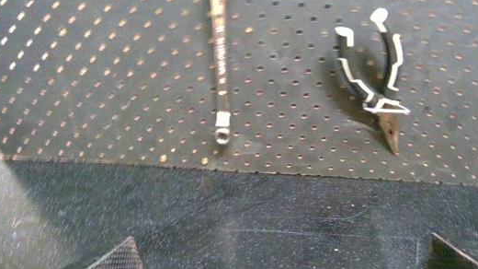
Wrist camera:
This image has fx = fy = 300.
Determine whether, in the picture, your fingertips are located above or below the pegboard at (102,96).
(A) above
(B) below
B
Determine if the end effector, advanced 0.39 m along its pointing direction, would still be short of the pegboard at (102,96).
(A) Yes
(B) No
B
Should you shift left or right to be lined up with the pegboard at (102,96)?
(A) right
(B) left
B
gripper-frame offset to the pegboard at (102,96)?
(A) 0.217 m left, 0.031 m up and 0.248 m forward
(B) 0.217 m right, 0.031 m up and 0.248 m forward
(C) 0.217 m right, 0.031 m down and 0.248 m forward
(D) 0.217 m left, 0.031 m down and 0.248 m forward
D
